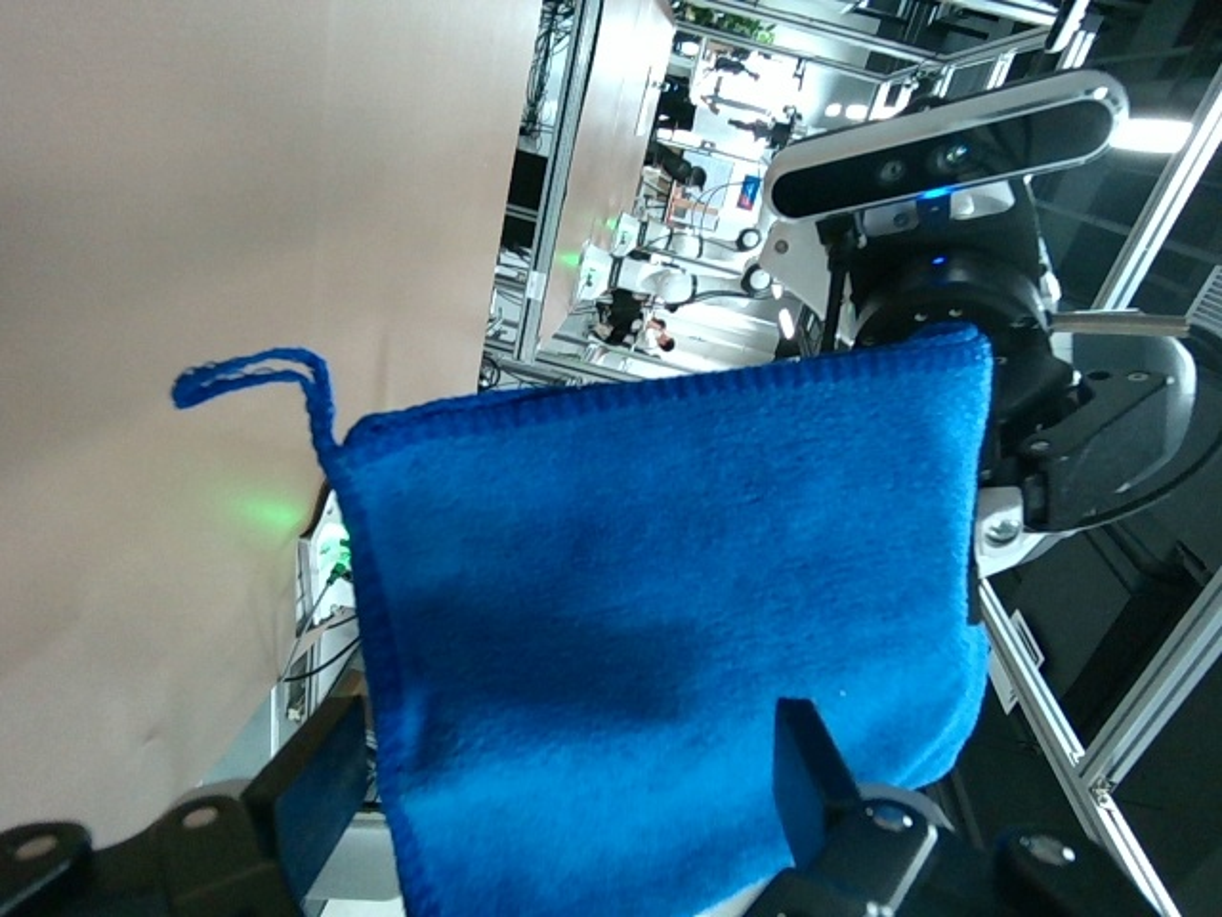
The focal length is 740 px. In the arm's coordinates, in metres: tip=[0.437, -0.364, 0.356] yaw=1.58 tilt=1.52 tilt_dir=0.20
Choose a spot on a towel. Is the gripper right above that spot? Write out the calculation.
Towel: pixel (600, 572)
Going straight down, the gripper lands at: (570, 746)
Offset right in the image ≈ 0.040 m
Offset up in the image ≈ 0.018 m
Image right, in the arm's axes = (cos(yaw), sin(yaw)) = (cos(1.58), sin(1.58)) = (-0.009, 1.000)
Image up, in the arm's axes = (-sin(yaw), cos(yaw)) = (-1.000, -0.009)
Move = offset right × image right + offset up × image up = 0.040 × (-0.009, 1.000) + 0.018 × (-1.000, -0.009) = (-0.018, 0.040) m
Target = tip + move = (0.437, -0.364) + (-0.018, 0.040) = (0.419, -0.324) m
Distance to move = √((-0.018)² + 0.040²) = 0.044 m
Lined up (within 0.02 m)? 0.044 ≥ 0.02, so no
